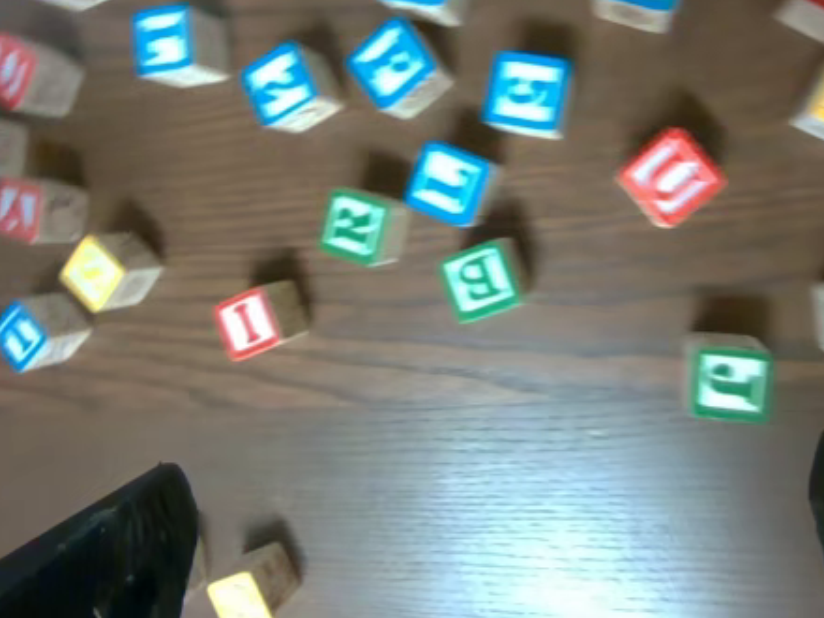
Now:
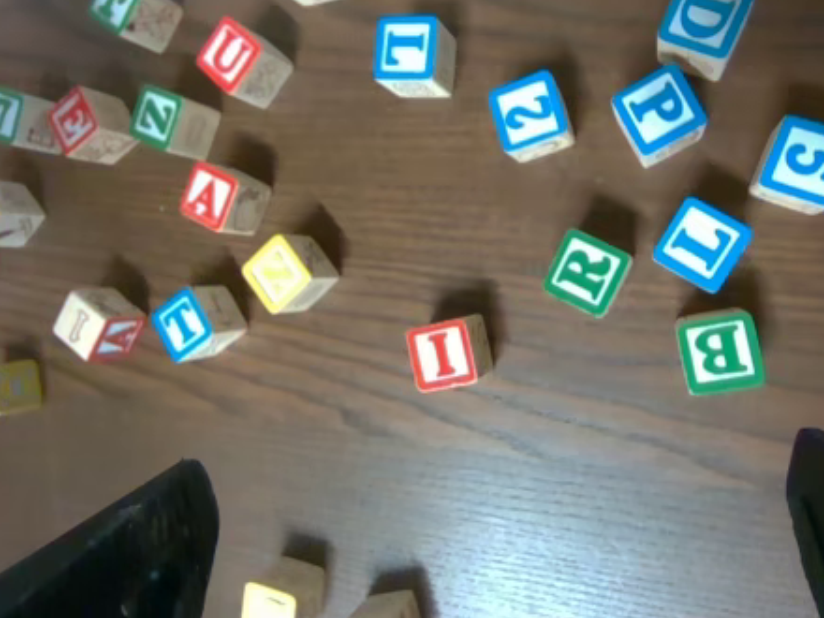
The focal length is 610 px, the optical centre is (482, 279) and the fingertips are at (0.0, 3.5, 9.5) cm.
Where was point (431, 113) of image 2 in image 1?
[214, 97]
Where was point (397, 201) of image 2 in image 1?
[200, 186]
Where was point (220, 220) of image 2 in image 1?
[32, 231]
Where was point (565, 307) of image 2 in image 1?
[345, 262]
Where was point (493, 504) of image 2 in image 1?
[333, 452]
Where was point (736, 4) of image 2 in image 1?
out of view
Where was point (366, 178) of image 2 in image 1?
[168, 169]
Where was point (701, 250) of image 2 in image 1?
[449, 189]
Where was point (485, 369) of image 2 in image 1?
[297, 330]
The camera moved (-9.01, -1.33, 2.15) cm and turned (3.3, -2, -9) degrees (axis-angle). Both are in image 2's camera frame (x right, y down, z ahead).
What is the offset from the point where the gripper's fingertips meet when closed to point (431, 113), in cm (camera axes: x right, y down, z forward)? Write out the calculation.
Same point in image 1: (214, 97)
Lens distortion: small
With the camera's turn undone = (214, 97) rotated by (-3.3, 2, 9) degrees = (271, 100)
Parallax in x = 271 - 431 = -160 px
Pixels from centre = 271 - 482 = -211 px
Depth = (focal length × move right - pixels from centre × move ahead) / parallax = (610 × (-9.01) - (-211) × 2.15) / (-160) = (-5496.1 - (-453.65)) / (-160) = -5042.45 / (-160) = 31.5 cm
Right of the camera = (x - centre x) × depth / focal length = (431 - 482) × 31.5 / 610 = -2.6 cm
Down from the camera = (y - centre y) × depth / focal length = (113 - 279) × 31.5 / 610 = -8.6 cm
Offset = (right, down, depth) - fingertips = (-2.6, -8.6, 31.5) - (0.0, 3.5, 9.5) = (-2.6, -12.1, 22.0) cm
Between the fingers? no
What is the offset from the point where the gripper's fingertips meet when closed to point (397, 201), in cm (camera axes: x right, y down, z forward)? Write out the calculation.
Same point in image 1: (200, 186)
Lens distortion: small
With the camera's turn undone = (200, 186) rotated by (-3.3, 2, 9) degrees = (243, 182)
Parallax in x = 243 - 397 = -154 px
Pixels from centre = 243 - 482 = -239 px
Depth = (focal length × move right - pixels from centre × move ahead) / parallax = (610 × (-9.01) - (-239) × 2.15) / (-154) = (-5496.1 - (-513.85)) / (-154) = -4982.25 / (-154) = 32.4 cm
Right of the camera = (x - centre x) × depth / focal length = (397 - 482) × 32.4 / 610 = -4.5 cm
Down from the camera = (y - centre y) × depth / focal length = (201 - 279) × 32.4 / 610 = -4.1 cm
Offset = (right, down, depth) - fingertips = (-4.5, -4.1, 32.4) - (0.0, 3.5, 9.5) = (-4.5, -7.6, 22.9) cm
Between the fingers? no
